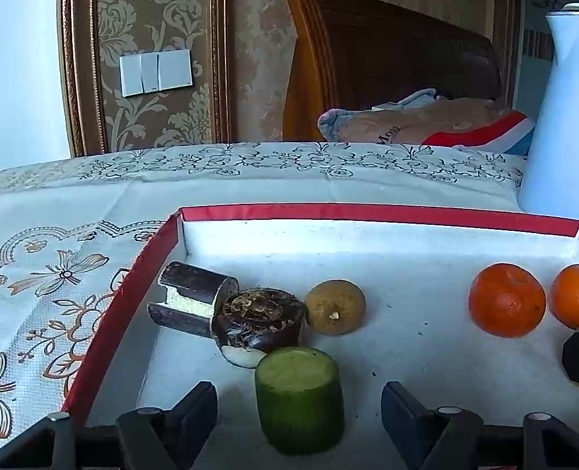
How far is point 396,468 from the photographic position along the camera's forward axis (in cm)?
13.5

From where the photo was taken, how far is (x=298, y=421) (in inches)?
5.32

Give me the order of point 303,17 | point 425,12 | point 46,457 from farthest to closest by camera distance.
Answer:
point 425,12 → point 303,17 → point 46,457

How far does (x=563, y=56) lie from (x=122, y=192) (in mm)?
449

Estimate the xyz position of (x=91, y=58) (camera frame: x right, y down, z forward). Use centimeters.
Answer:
(-39.0, -36.3, 70.4)

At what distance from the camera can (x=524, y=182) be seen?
1.238 feet

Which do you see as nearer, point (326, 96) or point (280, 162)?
point (280, 162)

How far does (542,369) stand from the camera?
0.176 meters

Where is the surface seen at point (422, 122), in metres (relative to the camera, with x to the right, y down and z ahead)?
(0.382, -0.336, 1.135)

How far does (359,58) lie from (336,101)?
8.11 inches

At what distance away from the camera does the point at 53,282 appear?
0.815 ft

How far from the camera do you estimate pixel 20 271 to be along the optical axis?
26.6 centimetres

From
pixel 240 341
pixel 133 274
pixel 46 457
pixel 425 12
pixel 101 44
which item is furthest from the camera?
pixel 425 12

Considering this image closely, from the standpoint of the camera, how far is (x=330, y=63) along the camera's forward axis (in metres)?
1.109

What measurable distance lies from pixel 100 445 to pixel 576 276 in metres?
0.247

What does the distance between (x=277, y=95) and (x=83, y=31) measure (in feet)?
2.042

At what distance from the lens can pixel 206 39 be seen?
894 mm

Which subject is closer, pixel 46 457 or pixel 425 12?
pixel 46 457

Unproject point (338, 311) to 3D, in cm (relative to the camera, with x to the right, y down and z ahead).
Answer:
(2.3, 3.6, 19.3)

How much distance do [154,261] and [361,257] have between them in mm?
133

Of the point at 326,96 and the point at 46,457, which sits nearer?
the point at 46,457

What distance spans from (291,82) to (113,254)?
975 millimetres

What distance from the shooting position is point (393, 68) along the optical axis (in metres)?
1.359
